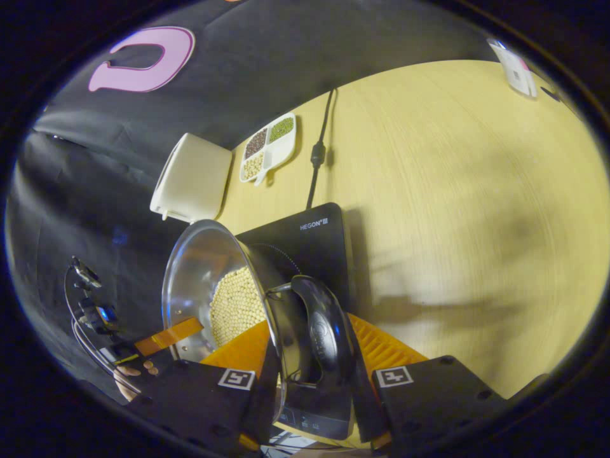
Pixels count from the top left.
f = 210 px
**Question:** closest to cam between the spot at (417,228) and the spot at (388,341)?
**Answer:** the spot at (388,341)

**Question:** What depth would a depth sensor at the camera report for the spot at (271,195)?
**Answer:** It's about 287 mm away.

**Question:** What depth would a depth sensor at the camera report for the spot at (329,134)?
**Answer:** The depth is 250 mm.

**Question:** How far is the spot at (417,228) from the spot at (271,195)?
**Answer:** It comes to 205 mm.

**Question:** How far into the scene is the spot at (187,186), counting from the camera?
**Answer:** About 341 mm.

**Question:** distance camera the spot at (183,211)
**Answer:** Depth: 351 mm.

